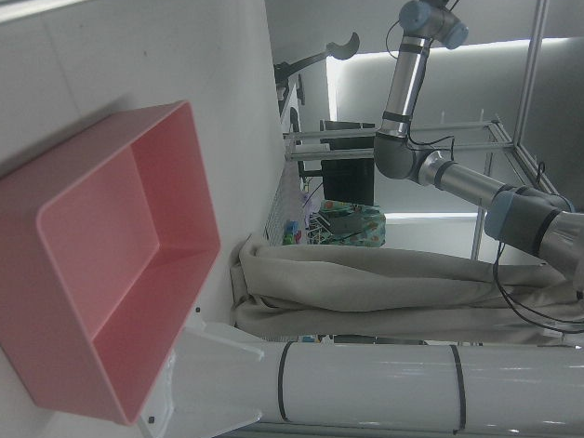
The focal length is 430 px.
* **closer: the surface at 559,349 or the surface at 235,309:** the surface at 559,349
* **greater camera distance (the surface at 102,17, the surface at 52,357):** the surface at 102,17
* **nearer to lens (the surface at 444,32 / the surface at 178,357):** the surface at 178,357
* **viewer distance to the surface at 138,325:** 20.9 inches
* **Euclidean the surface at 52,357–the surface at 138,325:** 6.4 inches
